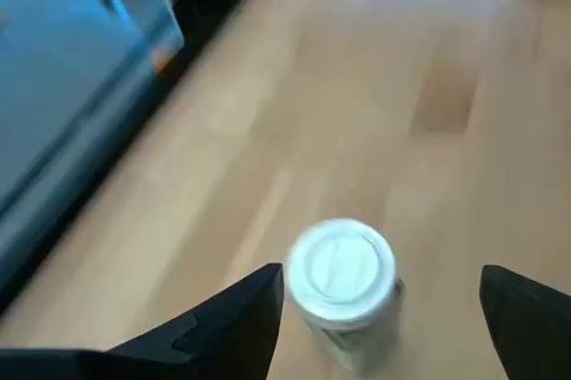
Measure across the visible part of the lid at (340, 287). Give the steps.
Real size ≈ 4.6 cm
Endpoints: (340, 219), (340, 328)
Apparent size = 328 - 219 = 109 px
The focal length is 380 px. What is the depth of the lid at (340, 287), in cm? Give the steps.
Depth = focal length × real size / apparent size = 380 × 4.6 / 109 = 16.0 cm
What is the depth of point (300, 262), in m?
0.16
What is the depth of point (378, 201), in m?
0.30
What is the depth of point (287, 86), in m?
0.38
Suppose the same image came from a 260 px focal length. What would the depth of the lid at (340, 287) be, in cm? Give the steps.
Depth = focal length × real size / apparent size = 260 × 4.6 / 109 = 11.0 cm
